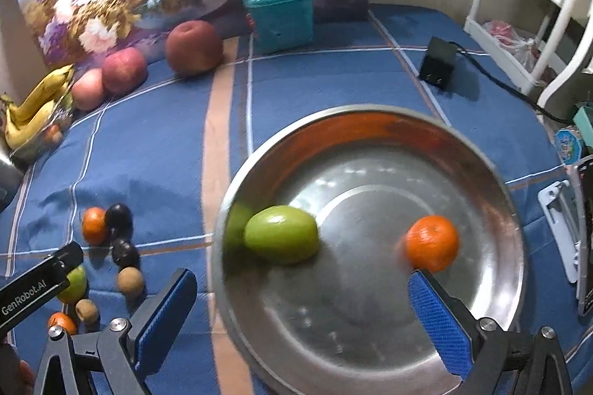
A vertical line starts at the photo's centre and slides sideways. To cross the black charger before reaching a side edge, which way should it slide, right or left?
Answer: right
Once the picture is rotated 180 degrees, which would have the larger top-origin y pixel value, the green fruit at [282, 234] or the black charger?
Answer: the black charger
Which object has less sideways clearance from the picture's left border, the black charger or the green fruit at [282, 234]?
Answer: the green fruit
